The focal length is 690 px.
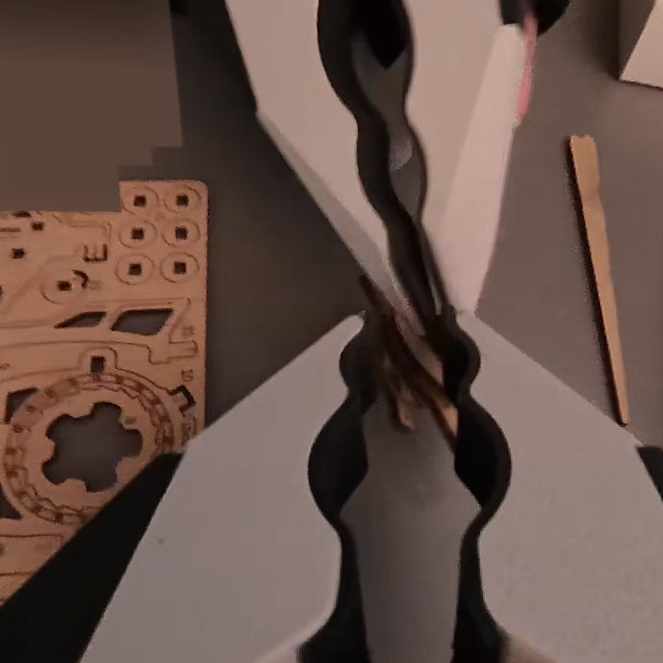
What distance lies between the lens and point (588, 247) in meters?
0.211

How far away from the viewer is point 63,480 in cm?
18.0

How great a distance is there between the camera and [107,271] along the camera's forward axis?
0.679 ft

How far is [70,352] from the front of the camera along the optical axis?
0.195 meters

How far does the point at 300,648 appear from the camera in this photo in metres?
0.068

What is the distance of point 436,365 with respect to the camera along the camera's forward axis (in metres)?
0.161

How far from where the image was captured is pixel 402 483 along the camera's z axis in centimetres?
17.8

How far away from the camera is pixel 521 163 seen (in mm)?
230

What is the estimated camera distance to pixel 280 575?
77 mm
